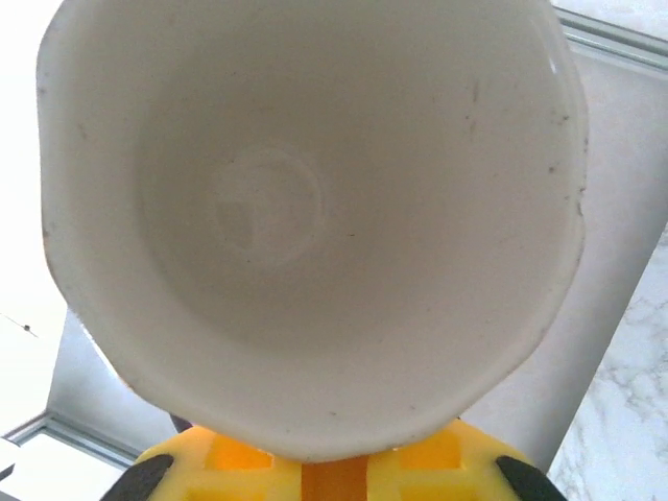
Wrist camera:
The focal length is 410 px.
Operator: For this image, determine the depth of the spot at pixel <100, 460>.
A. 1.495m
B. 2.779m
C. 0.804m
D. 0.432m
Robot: C.
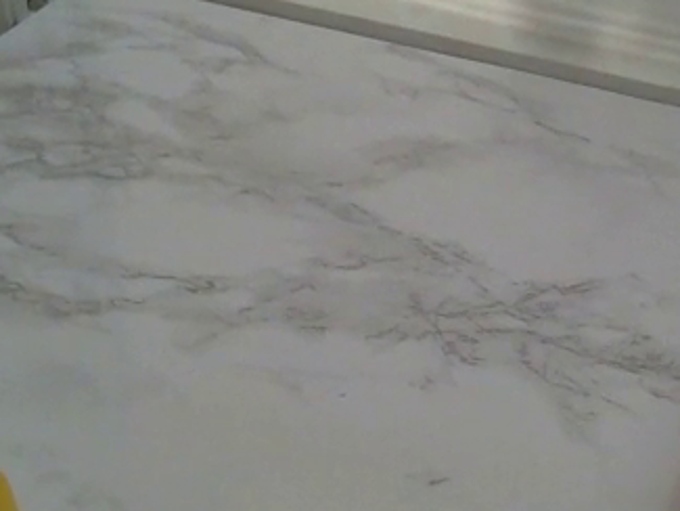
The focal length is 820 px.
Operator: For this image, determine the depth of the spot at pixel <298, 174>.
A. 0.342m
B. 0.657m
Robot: A.
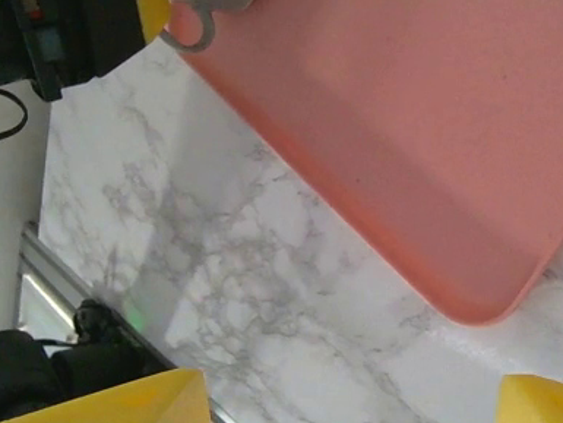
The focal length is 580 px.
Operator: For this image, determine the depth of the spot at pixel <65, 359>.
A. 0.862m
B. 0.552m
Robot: B.
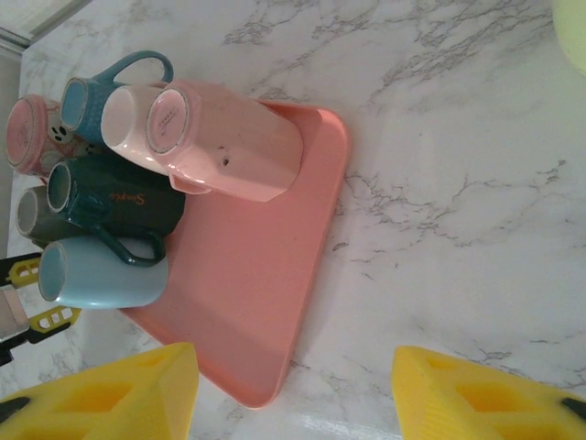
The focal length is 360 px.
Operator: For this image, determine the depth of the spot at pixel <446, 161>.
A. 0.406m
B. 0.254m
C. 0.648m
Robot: B.
